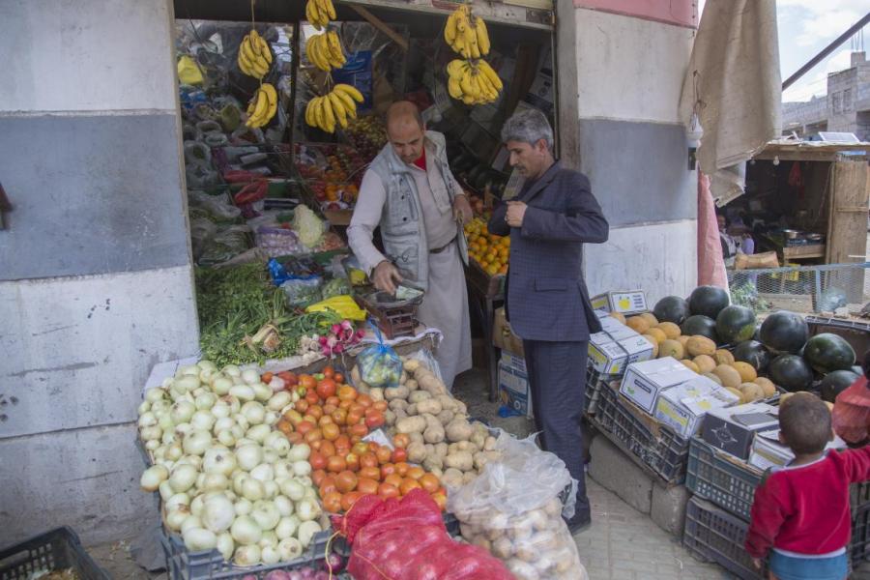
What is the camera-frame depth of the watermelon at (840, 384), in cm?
351.4
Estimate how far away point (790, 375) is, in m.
3.81
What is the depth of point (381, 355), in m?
3.16
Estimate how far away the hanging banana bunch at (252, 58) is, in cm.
368.9
